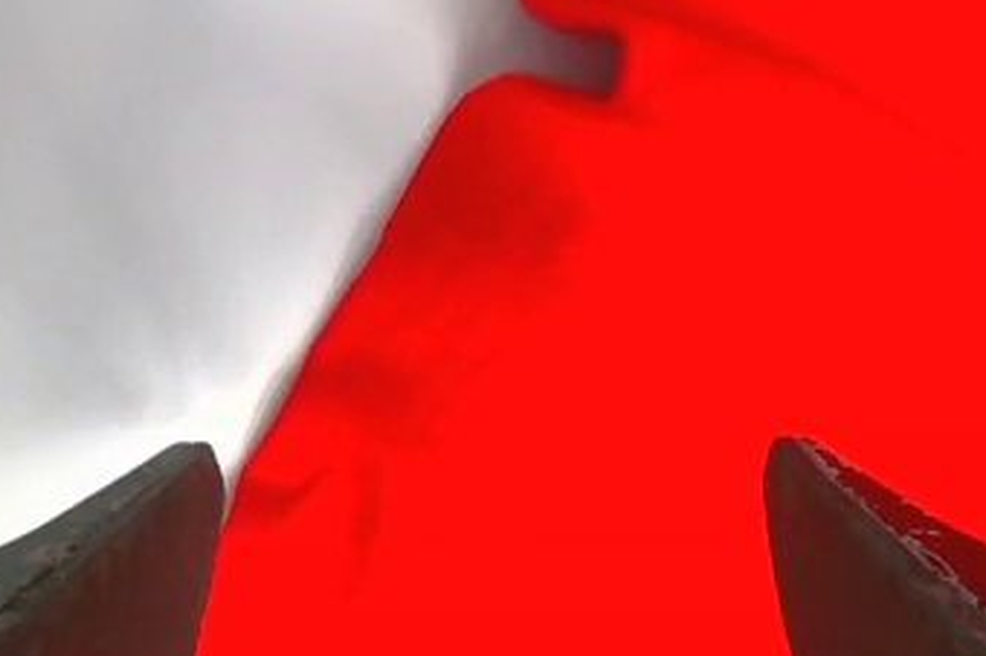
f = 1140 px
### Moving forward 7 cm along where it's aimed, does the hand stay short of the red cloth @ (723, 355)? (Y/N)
N

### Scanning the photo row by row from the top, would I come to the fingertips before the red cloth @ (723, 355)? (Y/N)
N.

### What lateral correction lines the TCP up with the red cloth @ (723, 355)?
Estimate: 4 cm right.

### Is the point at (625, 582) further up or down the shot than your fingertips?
The point at (625, 582) is further down in the shot.

